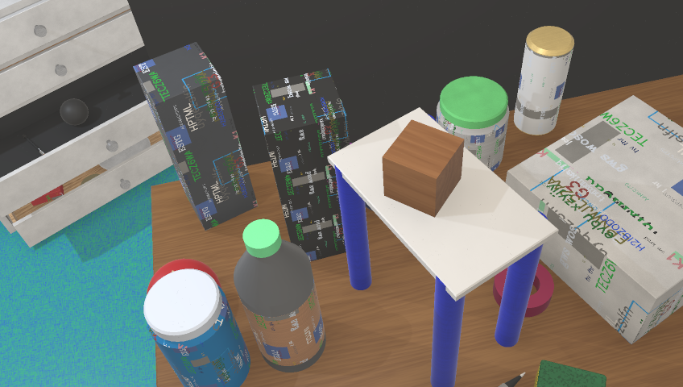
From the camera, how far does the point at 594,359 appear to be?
0.65 meters

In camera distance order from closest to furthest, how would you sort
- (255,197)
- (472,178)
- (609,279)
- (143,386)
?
(472,178), (609,279), (255,197), (143,386)

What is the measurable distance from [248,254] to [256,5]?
0.61m

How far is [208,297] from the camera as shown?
0.57 metres

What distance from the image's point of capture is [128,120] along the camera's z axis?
62.08 inches

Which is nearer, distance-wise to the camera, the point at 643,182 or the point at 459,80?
the point at 643,182

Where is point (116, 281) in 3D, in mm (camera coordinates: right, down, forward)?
(-568, 223, 1672)

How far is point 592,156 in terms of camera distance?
696 millimetres

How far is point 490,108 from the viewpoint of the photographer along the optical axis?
740 millimetres

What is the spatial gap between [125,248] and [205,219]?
105.3cm

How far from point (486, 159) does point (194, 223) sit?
355mm

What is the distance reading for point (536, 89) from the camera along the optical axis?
780 millimetres

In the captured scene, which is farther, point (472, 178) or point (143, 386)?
point (143, 386)

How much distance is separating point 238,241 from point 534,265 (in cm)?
35.8

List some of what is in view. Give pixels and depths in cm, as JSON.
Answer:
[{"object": "box", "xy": [614, 214], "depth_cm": 64.6}, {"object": "can", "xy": [543, 79], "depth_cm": 76.7}, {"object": "block", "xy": [423, 167], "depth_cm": 50.3}, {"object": "jar", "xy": [196, 330], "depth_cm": 55.2}]

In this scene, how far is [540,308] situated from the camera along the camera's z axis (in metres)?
0.67

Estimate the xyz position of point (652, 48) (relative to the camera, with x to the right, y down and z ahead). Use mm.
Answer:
(618, -287, 1315)

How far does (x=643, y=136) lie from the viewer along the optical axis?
0.71 meters
